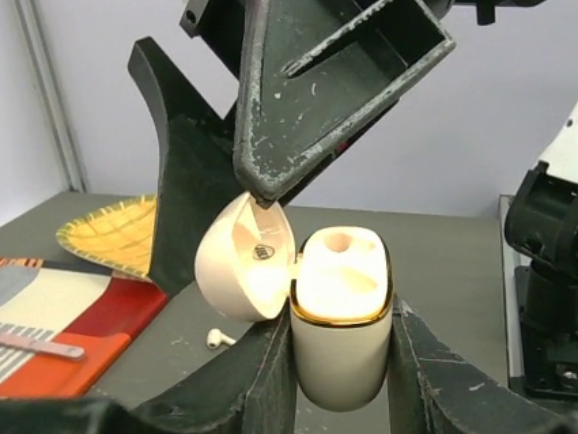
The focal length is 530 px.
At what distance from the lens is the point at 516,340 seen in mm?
470

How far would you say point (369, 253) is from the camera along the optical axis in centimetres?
12.2

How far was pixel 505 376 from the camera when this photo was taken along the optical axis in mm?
437

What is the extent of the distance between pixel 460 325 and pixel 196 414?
477 mm

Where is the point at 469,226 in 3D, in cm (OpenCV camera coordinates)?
(24.2, 1.3, 69.2)

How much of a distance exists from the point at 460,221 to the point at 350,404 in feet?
2.061

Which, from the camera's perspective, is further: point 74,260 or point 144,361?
point 74,260

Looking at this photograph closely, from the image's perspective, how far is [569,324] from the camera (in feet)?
1.458

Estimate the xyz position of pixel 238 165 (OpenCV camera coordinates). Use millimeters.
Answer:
(-12, -12, 132)

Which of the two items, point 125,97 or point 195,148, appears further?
point 125,97

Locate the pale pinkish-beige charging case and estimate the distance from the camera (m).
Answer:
(339, 336), 0.109 m

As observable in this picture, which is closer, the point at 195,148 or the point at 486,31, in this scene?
the point at 195,148

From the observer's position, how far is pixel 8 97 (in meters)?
0.854

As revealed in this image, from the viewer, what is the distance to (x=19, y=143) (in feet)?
2.885

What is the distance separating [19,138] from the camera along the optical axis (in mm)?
879

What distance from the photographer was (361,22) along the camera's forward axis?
15.6 cm

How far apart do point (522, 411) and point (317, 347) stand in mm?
50

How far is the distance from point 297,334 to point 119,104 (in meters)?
0.848
